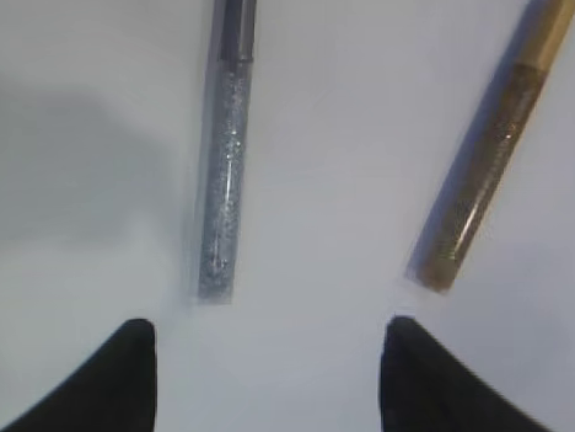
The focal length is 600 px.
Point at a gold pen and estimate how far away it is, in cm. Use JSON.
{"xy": [495, 140], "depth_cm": 24.1}
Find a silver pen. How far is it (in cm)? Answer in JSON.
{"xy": [229, 134], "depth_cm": 23.3}
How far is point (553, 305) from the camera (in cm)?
26.3
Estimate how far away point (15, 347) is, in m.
0.25
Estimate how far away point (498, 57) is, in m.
0.24
